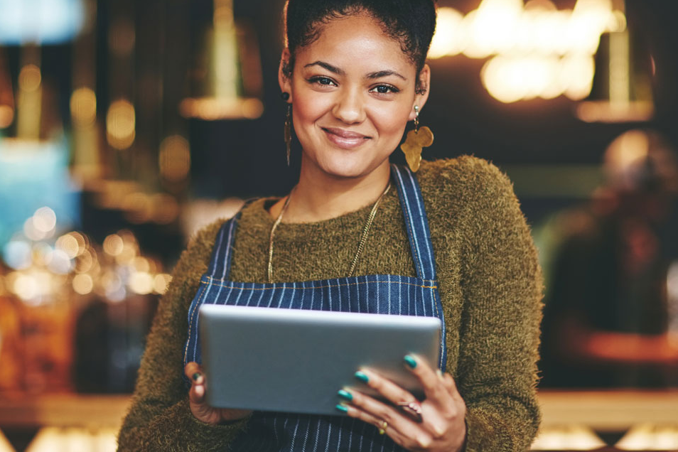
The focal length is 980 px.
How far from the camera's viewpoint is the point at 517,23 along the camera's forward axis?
6128 millimetres

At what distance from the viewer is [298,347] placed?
1.15m

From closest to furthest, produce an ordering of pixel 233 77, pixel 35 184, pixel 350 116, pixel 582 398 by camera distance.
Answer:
pixel 350 116 < pixel 582 398 < pixel 233 77 < pixel 35 184

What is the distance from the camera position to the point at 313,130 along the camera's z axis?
1.50 meters

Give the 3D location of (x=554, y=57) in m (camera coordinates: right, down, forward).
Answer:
(1.34, -1.05, 6.05)

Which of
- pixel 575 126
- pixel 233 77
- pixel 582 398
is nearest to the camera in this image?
pixel 582 398

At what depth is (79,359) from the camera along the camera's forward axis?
310cm

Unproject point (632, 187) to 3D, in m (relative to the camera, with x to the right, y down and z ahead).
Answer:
(1.49, -0.19, 5.00)

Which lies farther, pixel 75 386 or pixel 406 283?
pixel 75 386

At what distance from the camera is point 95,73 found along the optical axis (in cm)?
765

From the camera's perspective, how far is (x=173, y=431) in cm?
146

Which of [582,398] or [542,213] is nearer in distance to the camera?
[582,398]

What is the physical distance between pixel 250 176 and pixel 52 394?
3.82 metres

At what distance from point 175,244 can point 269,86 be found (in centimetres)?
144

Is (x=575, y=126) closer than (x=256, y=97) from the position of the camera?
No

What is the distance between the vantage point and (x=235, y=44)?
4.20 metres

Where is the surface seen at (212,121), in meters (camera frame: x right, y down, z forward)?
(-0.91, -0.75, 7.02)

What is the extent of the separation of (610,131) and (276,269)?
5.17 m

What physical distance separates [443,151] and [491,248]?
4800 millimetres

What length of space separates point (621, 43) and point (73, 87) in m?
4.91

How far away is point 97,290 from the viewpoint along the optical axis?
3.18 metres

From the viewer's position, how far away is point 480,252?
4.75 ft

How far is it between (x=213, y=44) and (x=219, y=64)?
0.09 m
